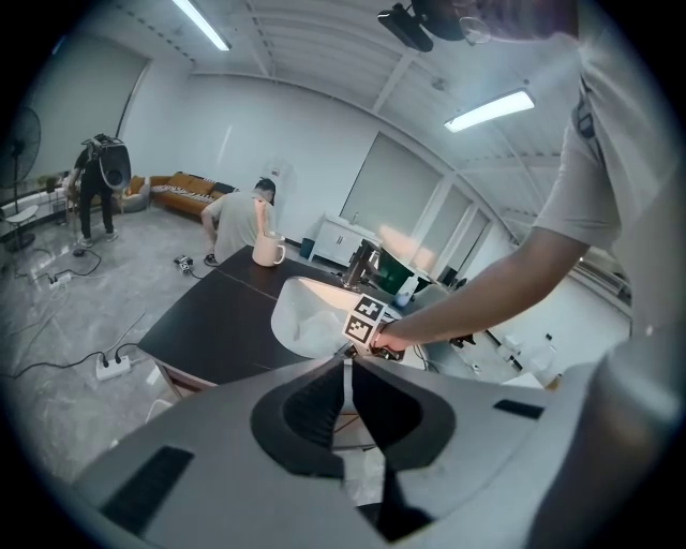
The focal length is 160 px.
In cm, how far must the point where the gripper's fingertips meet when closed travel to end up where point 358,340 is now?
23.0

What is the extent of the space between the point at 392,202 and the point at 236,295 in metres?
3.181

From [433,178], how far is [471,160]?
0.817 meters

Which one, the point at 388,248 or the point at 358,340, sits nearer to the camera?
the point at 358,340

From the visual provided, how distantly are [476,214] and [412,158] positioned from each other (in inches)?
80.57

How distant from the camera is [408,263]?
11.295 ft

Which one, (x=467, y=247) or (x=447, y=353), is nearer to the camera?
(x=447, y=353)

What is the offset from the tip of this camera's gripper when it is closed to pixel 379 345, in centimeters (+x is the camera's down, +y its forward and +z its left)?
(9.4, 20.8, -6.3)

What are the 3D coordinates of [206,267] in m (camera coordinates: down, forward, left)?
(-0.081, 1.383, 1.462)

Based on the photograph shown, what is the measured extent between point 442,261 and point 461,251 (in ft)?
1.999

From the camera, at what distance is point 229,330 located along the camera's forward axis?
0.795 ft

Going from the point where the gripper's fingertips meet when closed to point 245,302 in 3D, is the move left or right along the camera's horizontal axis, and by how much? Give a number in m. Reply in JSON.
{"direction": "left", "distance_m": 0.225}

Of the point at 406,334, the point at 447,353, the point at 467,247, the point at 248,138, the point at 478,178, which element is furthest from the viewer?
the point at 467,247

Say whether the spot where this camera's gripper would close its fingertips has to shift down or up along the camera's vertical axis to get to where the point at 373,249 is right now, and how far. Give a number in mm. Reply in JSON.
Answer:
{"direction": "up", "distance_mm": 139}

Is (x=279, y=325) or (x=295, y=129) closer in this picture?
(x=279, y=325)

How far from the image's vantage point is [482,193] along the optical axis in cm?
267.5

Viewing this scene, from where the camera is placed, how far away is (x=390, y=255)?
109.15 inches

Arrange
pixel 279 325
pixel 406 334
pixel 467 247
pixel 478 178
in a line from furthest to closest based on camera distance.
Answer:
pixel 467 247, pixel 478 178, pixel 279 325, pixel 406 334

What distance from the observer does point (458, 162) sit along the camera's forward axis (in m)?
2.391

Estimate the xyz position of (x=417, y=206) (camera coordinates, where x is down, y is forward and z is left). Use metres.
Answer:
(-1.400, 2.984, -1.447)

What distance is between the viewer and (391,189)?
109.86 inches

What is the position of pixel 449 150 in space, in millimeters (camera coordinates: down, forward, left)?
(-2340, 2273, -1938)

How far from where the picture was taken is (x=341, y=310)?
0.535 m

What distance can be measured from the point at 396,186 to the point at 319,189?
1426 mm

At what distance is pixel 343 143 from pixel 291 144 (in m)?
0.903

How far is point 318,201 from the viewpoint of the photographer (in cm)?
273.3

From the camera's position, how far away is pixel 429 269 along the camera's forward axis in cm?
362.2
